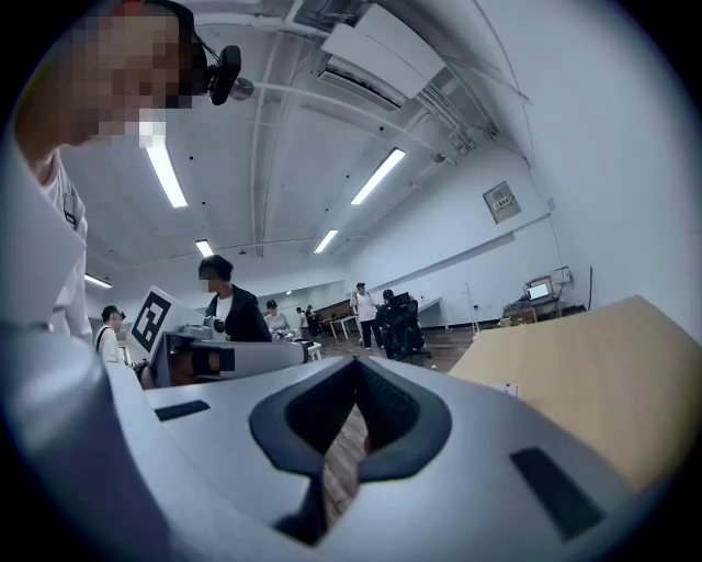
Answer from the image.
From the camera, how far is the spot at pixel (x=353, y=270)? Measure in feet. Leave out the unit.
19.7

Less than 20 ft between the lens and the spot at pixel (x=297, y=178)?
Yes

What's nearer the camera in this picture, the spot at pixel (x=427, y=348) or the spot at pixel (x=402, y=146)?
spot at pixel (x=402, y=146)

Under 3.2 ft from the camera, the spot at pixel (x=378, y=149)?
No

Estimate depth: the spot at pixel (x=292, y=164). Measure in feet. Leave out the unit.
7.5

